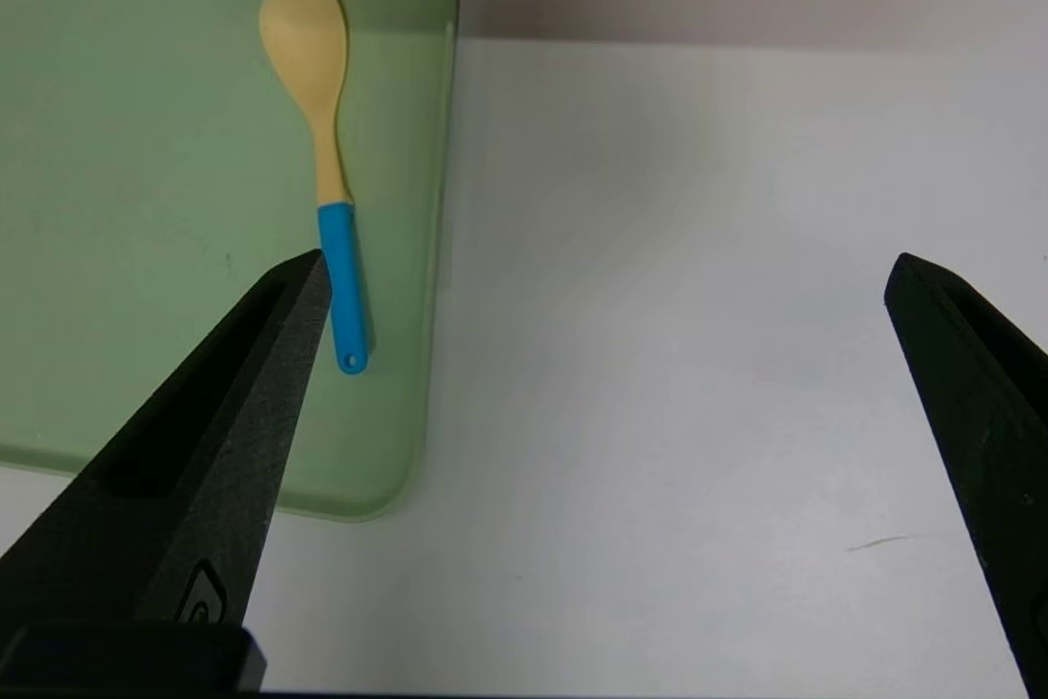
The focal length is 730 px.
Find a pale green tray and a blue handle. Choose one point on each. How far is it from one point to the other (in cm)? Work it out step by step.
Pale green tray: pixel (63, 138), depth ≈ 37.0 cm
Blue handle: pixel (334, 213), depth ≈ 32.8 cm
Gap across the image ≈ 15.7 cm
Depth gap = 37.0 - 32.8 = 4.2 cm
Distance = √(gap across the image² + depth gap²) = √(15.7² + 4.2²) = 16.3 cm
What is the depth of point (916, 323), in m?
0.110
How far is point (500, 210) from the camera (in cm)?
33.1
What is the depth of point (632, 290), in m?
0.321
